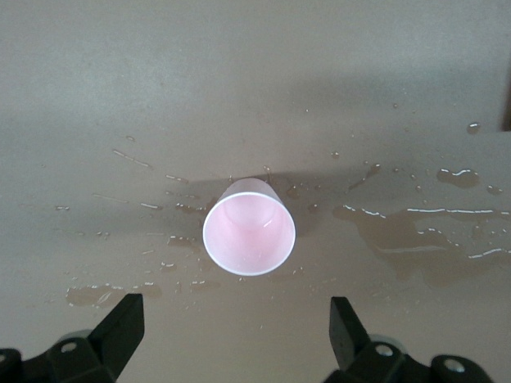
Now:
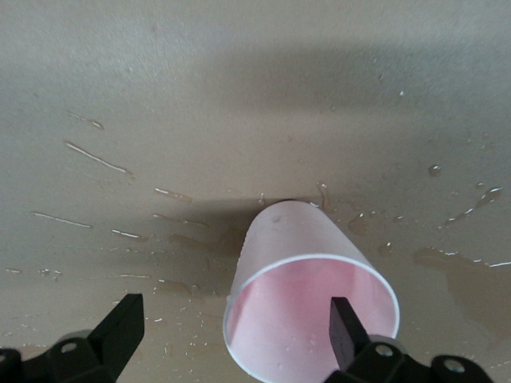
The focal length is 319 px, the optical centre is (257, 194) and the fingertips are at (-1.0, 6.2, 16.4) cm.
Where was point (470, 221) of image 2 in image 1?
[365, 187]
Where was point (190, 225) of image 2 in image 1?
[188, 198]
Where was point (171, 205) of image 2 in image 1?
[176, 185]
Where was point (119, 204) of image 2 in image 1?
[144, 186]
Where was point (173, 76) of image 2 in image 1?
[174, 109]
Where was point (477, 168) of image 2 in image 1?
[362, 152]
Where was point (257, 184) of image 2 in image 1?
[227, 169]
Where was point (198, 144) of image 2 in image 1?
[190, 147]
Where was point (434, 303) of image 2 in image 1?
[352, 245]
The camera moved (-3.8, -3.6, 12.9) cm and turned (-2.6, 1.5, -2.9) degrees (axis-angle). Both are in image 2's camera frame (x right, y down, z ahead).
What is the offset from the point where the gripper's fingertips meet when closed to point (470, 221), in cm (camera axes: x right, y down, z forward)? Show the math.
In image 1: (365, 187)
Lens distortion: small
With the camera's turn undone = (365, 187) rotated by (2.6, -1.5, 2.9) degrees = (357, 178)
Parallax in x = 357 - 470 = -113 px
Pixels from centre = 357 - 257 = 100 px
Depth = (focal length * move right - pixels from centre * move ahead) / parallax = (319 * (-3.8) - 100 * 12.9) / (-113) = (-1212.2 - 1290) / (-113) = -2502.2 / (-113) = 22.1 cm
Right of the camera ~ 15.0 cm
Down from the camera ~ 1.9 cm
Offset = (right, down, depth) - fingertips = (15.0, 1.9, 22.1) - (-1.0, 6.2, 16.4) = (16.0, -4.3, 5.7) cm
Between the fingers? no
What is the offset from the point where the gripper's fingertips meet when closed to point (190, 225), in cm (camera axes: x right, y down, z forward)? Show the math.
In image 1: (188, 198)
Lens distortion: small
With the camera's turn undone = (188, 198) rotated by (2.6, -1.5, 2.9) degrees = (179, 180)
Parallax in y = 180 - 225 = -45 px
Pixels from centre = 180 - 194 = -14 px
Depth = (focal length * move down - pixels from centre * move ahead) / parallax = (319 * (-3.6) - (-14) * 12.9) / (-45) = (-1148.4 - (-180.6)) / (-45) = -967.8 / (-45) = 21.5 cm
Right of the camera = (x - centre x) * depth / focal length = (190 - 257) * 21.5 / 319 = -4.5 cm
Down from the camera = (y - centre y) * depth / focal length = (225 - 194) * 21.5 / 319 = 2.1 cm
Offset = (right, down, depth) - fingertips = (-4.5, 2.1, 21.5) - (-1.0, 6.2, 16.4) = (-3.5, -4.1, 5.1) cm
Between the fingers? no
